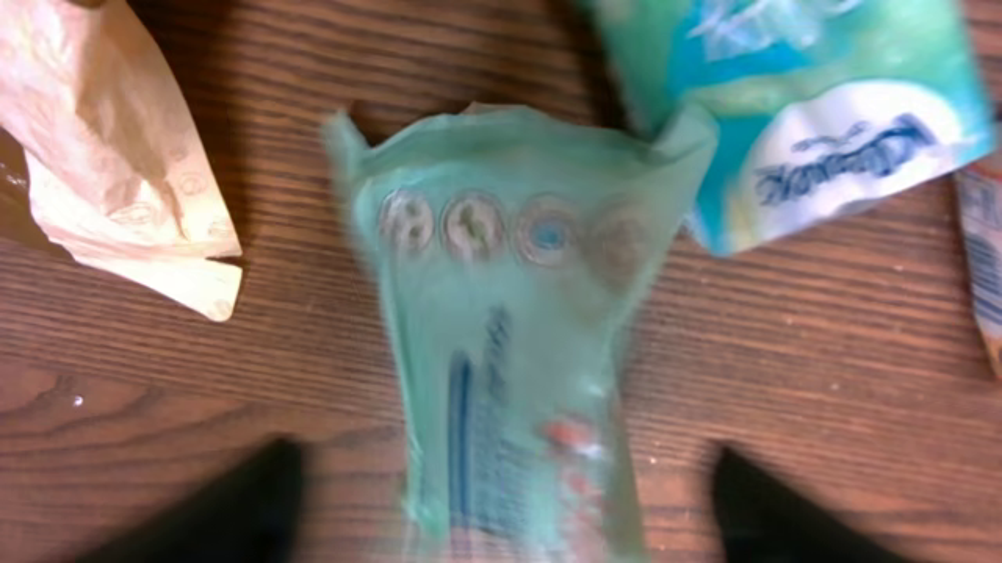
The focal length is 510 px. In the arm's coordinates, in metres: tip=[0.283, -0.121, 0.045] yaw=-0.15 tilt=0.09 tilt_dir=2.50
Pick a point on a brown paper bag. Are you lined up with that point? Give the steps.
Brown paper bag: pixel (122, 194)
Where the gripper would land: (507, 390)
Gap right in the image ≈ -0.074 m
Gap up in the image ≈ 0.046 m
Image right, in the arm's axes = (cos(yaw), sin(yaw)) = (cos(-0.15), sin(-0.15)) = (0.989, -0.149)
Image up, in the arm's axes = (-sin(yaw), cos(yaw)) = (0.149, 0.989)
Move = gap right * image right + gap up * image up = -0.074 * (0.989, -0.149) + 0.046 * (0.149, 0.989) = (-0.066, 0.057) m
Goal = tip + move = (0.283, -0.121) + (-0.066, 0.057) = (0.217, -0.064) m
Length of the move = sqrt((-0.066)^2 + 0.057^2) = 0.087 m
Lined up (within 0.02 m)? 0.087 >= 0.02, so no
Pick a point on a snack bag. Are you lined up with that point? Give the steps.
Snack bag: pixel (517, 208)
Where the gripper would land: (507, 390)
Gap right in the image ≈ 0.001 m
Gap up in the image ≈ 0.041 m
Image right, in the arm's axes = (cos(yaw), sin(yaw)) = (cos(-0.15), sin(-0.15)) = (0.989, -0.149)
Image up, in the arm's axes = (-sin(yaw), cos(yaw)) = (0.149, 0.989)
Move = gap right * image right + gap up * image up = 0.001 * (0.989, -0.149) + 0.041 * (0.149, 0.989) = (0.007, 0.040) m
Goal = tip + move = (0.283, -0.121) + (0.007, 0.040) = (0.290, -0.081) m
Length of the move = sqrt(0.007^2 + 0.040^2) = 0.041 m
Lined up (within 0.02 m)? 0.041 >= 0.02, so no
